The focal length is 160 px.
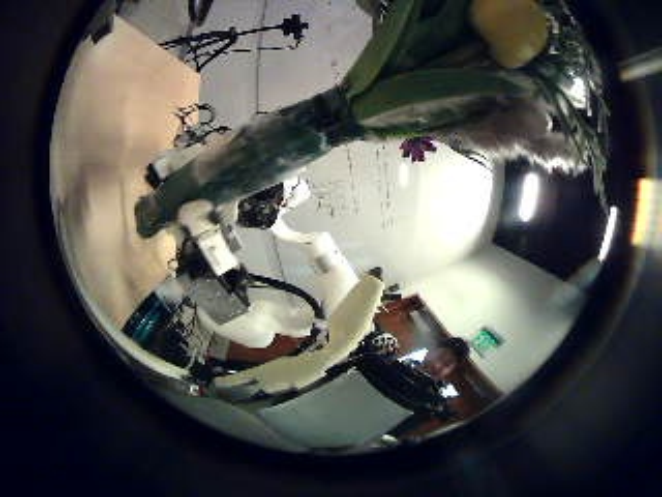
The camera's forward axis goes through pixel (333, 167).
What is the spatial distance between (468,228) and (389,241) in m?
1.001

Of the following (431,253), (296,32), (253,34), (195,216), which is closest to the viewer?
(195,216)

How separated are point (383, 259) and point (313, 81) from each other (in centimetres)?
147.5

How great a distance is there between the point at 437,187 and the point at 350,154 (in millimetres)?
797

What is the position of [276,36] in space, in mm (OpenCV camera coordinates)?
(-447, -1030, 944)

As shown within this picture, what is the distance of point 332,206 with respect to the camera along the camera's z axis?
1.047 metres

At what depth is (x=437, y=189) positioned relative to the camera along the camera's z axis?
3.768ft

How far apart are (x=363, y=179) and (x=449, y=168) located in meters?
0.811

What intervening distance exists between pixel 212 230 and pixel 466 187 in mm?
1761

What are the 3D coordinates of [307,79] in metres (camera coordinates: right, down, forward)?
(-0.186, -0.626, 1.014)

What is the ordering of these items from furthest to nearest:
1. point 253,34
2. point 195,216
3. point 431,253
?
point 431,253, point 253,34, point 195,216

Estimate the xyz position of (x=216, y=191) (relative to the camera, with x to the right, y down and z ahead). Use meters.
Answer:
(-0.066, 0.013, 0.075)

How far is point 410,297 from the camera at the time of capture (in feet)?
3.617

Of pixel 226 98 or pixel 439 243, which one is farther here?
pixel 439 243

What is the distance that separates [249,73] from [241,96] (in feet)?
0.610

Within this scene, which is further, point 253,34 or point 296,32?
point 253,34

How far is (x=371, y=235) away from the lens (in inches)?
43.22

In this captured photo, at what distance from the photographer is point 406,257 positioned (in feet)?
3.826

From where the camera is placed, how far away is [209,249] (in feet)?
0.264

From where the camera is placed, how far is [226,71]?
0.926 metres

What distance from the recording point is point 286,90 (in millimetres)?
1004

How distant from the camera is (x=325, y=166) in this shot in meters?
1.025

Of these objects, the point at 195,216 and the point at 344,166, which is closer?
the point at 195,216
